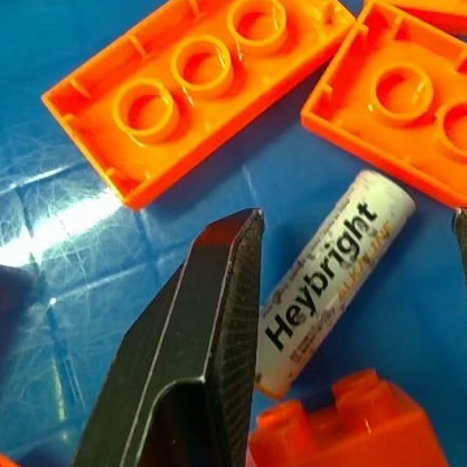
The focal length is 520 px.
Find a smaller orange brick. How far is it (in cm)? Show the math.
Location: (345, 439)
Edges: (256, 429), (433, 429)
Apparent size = 433 - 256 = 177 px
True size: about 3.2 cm
Depth = focal length * true size / apparent size = 520 * 3.2 / 177 = 9.4 cm
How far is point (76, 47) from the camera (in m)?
0.129
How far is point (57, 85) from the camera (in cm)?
11.5
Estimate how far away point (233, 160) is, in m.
0.121
